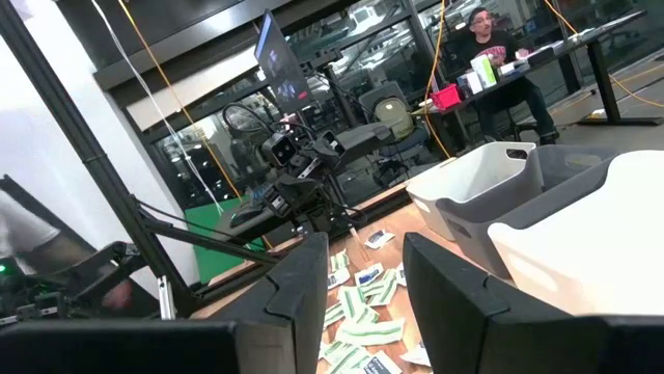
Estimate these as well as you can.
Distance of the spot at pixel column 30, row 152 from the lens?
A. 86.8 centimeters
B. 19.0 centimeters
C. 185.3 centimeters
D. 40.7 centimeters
C.
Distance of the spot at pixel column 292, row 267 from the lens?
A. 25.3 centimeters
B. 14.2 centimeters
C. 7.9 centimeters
C.
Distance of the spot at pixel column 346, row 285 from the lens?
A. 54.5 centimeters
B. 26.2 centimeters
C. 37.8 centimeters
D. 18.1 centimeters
A.
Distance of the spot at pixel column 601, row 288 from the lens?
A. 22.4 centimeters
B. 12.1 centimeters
A.
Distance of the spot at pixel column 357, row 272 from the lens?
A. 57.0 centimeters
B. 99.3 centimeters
A.
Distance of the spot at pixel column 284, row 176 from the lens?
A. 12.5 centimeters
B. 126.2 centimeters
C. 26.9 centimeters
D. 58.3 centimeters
D.
